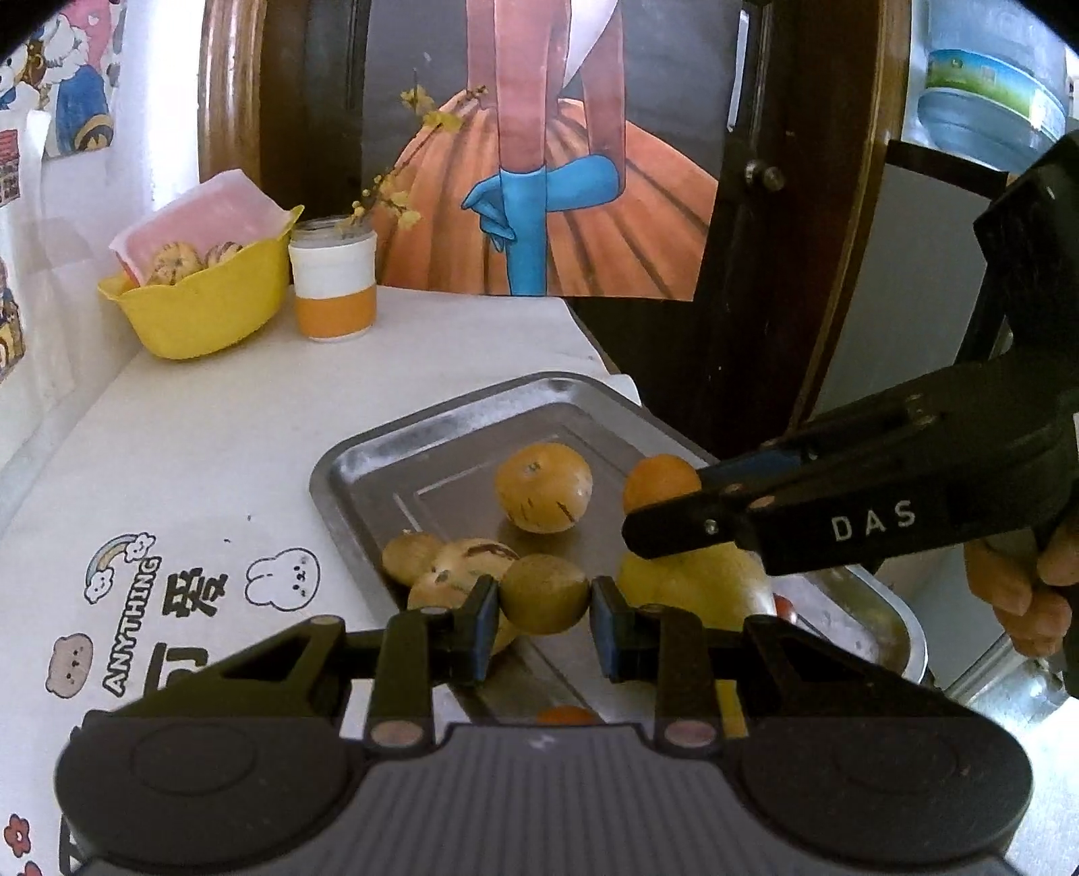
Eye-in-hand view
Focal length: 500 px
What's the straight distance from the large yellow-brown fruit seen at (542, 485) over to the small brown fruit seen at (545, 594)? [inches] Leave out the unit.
3.5
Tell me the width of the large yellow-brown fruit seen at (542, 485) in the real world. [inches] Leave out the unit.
1.9
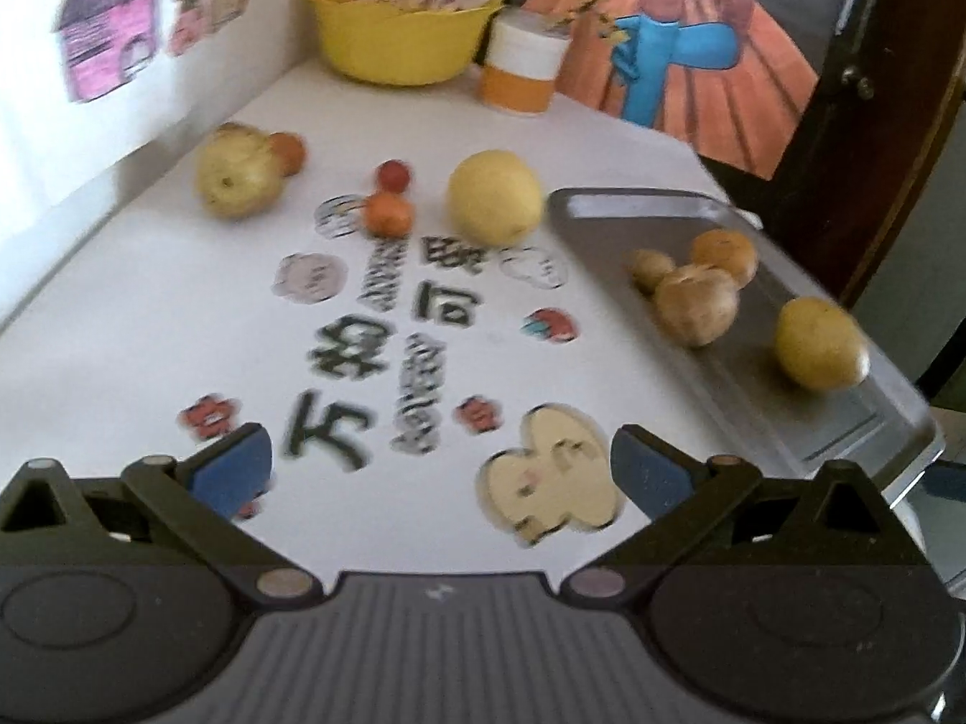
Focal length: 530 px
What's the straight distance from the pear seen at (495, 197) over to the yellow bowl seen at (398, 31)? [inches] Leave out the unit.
10.0
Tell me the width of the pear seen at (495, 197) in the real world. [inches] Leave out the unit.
2.3
